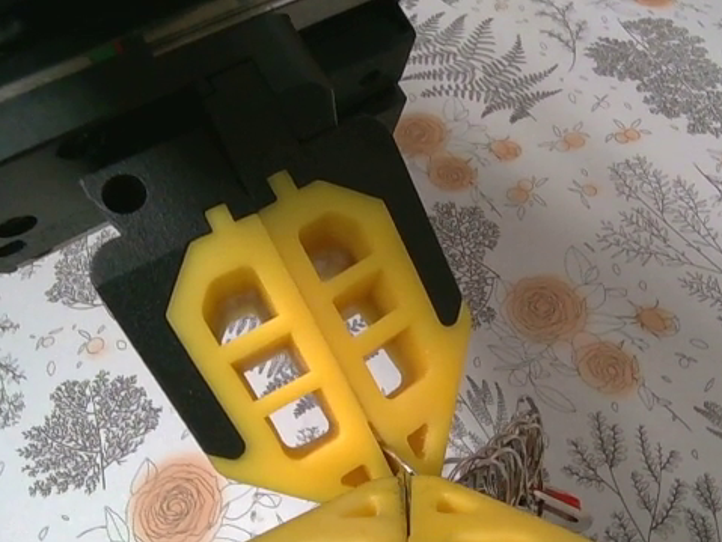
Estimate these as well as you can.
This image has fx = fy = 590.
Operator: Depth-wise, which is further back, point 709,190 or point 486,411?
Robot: point 709,190
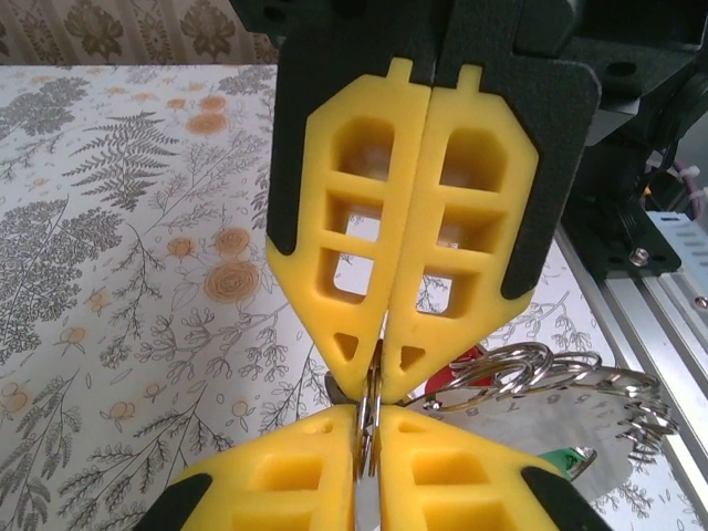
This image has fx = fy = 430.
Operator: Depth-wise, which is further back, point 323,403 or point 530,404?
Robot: point 323,403
